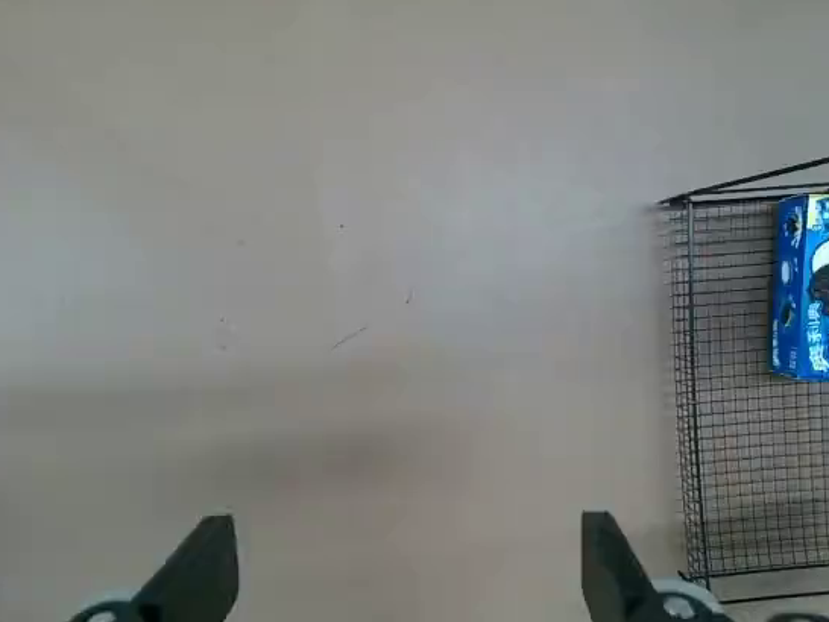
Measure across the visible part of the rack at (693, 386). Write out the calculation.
Real span ≈ 42.2 cm
Opposite edges: (794, 166), (819, 568)
Span in pixels = √((819 − 794)² + (568 − 166)²) = 403 px
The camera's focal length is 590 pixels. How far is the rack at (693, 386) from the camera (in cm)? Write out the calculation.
Distance from the camera = focal length × real span / span in pixels = 590 × 42.2 / 403 = 61.8 cm
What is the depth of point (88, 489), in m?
0.610
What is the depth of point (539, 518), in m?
0.616
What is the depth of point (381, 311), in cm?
60.4
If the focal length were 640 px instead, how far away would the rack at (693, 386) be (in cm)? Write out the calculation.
Distance from the camera = focal length × real span / span in pixels = 640 × 42.2 / 403 = 67.0 cm
